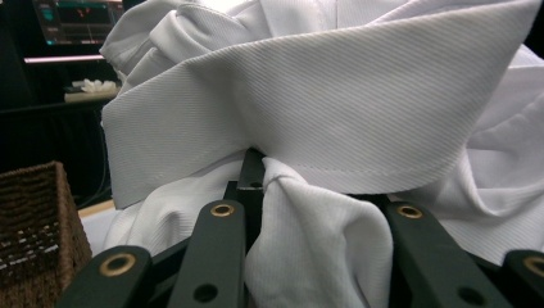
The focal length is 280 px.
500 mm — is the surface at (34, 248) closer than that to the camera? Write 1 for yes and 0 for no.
1

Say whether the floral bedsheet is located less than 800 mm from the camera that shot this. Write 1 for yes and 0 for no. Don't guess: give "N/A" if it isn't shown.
N/A

